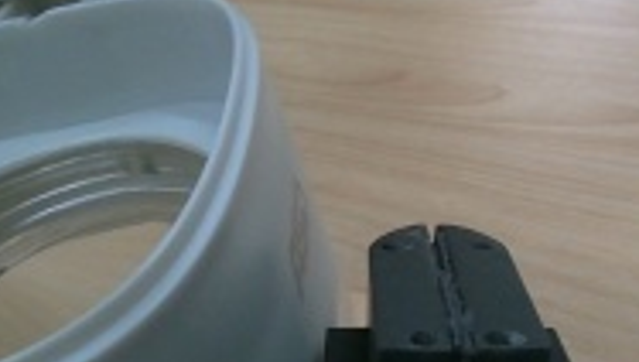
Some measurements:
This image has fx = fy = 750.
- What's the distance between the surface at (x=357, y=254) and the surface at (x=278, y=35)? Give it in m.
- 0.150 meters
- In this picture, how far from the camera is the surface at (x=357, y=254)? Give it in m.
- 0.210 meters
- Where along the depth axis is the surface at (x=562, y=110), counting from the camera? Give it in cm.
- 23.7 centimeters
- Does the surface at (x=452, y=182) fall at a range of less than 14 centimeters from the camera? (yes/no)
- No
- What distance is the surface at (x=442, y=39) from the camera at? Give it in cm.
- 29.4 centimeters
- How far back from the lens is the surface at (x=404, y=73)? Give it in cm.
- 28.1 centimeters
